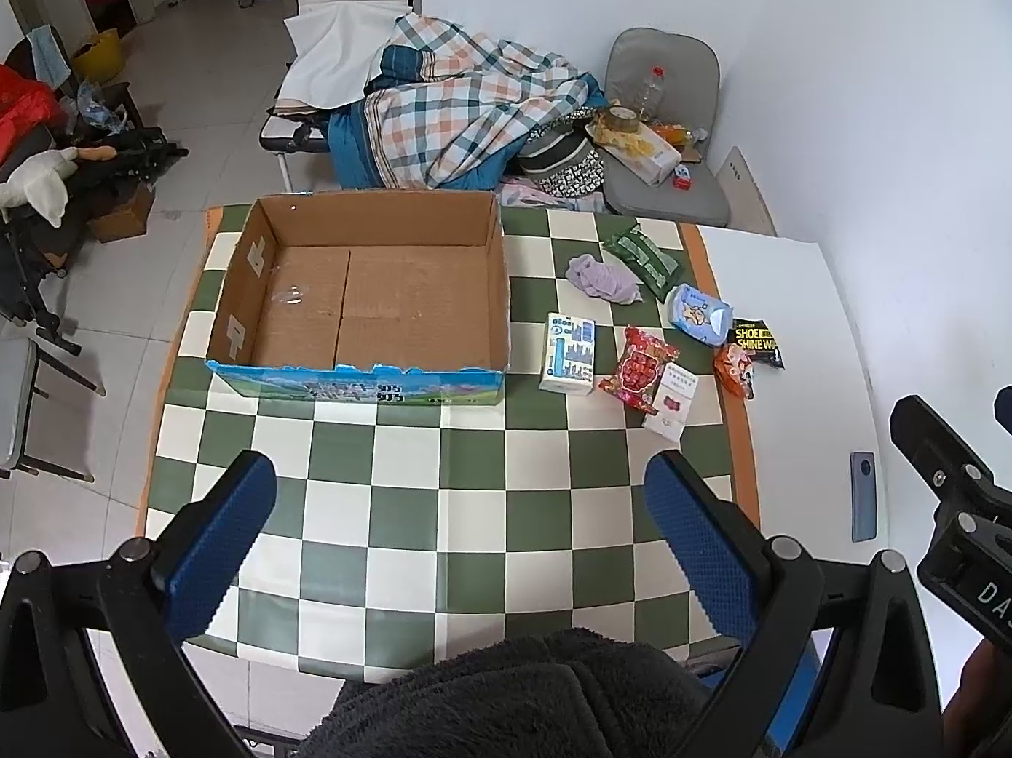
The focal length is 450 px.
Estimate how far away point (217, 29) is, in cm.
254.3
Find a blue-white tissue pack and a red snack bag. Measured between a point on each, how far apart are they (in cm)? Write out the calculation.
Blue-white tissue pack: pixel (569, 352), depth ≈ 55.1 cm
Red snack bag: pixel (640, 368), depth ≈ 56.2 cm
Difference across the image ≈ 10.6 cm
Depth difference = 56.2 - 55.1 = 1.1 cm
Distance = √(difference across the image² + depth difference²) = √(10.6² + 1.1²) = 10.7 cm
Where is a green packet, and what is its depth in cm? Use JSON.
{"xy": [643, 257], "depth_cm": 64.5}
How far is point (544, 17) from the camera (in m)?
1.09
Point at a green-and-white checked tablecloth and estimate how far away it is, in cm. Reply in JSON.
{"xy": [442, 505], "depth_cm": 50.2}
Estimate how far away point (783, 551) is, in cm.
6.6
